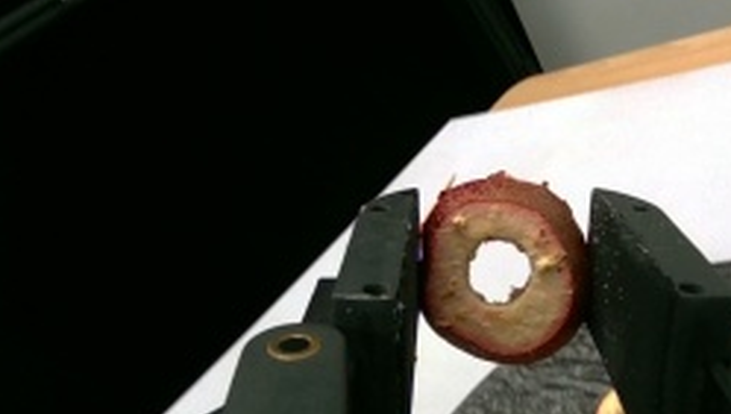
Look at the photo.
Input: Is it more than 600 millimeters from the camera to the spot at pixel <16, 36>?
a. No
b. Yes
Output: b. Yes
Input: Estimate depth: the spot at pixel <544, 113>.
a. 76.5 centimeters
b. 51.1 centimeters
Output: b. 51.1 centimeters
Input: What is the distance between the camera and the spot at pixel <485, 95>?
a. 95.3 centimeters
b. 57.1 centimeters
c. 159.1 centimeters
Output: c. 159.1 centimeters
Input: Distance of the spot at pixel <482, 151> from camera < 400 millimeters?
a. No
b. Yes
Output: a. No
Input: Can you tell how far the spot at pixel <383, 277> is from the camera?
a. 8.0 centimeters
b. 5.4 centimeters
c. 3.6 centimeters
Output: a. 8.0 centimeters
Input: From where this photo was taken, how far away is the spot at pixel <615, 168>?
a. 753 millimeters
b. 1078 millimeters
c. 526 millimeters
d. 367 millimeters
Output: d. 367 millimeters
